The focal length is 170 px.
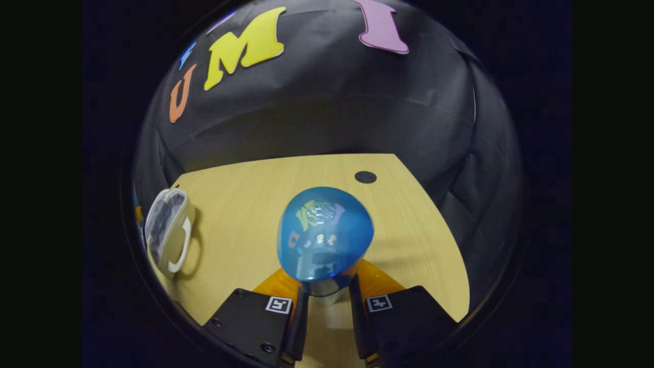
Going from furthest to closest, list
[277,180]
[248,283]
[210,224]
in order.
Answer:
1. [277,180]
2. [210,224]
3. [248,283]

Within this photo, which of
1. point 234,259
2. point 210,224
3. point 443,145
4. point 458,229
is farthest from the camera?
point 458,229

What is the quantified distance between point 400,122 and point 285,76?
0.396 metres

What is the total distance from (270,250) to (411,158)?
1.902 feet

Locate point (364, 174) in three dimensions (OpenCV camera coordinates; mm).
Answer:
(96, -39, 425)

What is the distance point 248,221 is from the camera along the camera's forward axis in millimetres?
289

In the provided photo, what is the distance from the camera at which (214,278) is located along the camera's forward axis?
171 millimetres

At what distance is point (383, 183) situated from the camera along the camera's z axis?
1.279ft

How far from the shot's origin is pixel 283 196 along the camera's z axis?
1.168 feet

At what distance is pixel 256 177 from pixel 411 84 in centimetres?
58.3

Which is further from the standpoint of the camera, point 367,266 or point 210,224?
point 210,224

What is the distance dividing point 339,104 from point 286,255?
1.529ft

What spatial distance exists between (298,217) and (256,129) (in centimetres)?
49.1

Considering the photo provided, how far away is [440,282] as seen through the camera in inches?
6.35

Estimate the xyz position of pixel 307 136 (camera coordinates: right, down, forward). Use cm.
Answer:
(-6.7, -18.4, 48.3)

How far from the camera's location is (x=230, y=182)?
40.8 centimetres

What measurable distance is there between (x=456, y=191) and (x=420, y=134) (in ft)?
1.532

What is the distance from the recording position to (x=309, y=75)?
337 mm

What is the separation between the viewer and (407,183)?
1.270 feet

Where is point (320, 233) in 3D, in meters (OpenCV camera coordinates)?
(-0.004, 0.023, 0.066)

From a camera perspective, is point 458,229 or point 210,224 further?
point 458,229

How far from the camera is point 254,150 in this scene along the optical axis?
497 mm

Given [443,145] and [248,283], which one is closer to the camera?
[248,283]
